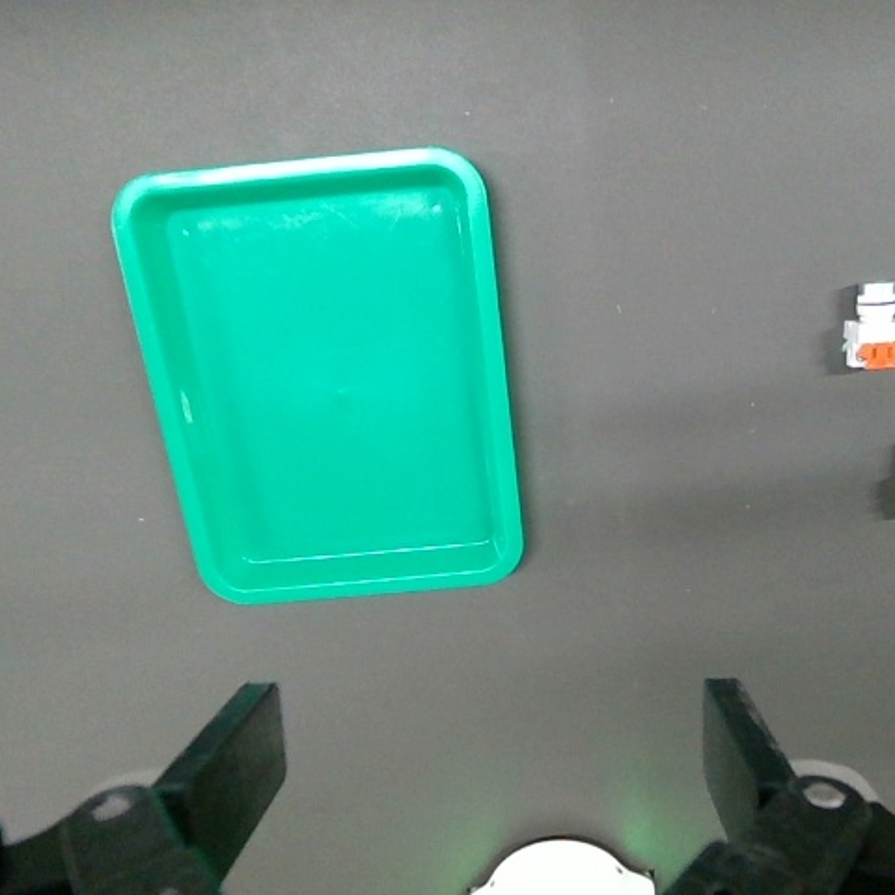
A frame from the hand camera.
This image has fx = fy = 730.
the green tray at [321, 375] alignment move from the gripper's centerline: left by 6.3 in, up by 3.5 in
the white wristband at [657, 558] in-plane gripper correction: no white wristband visible
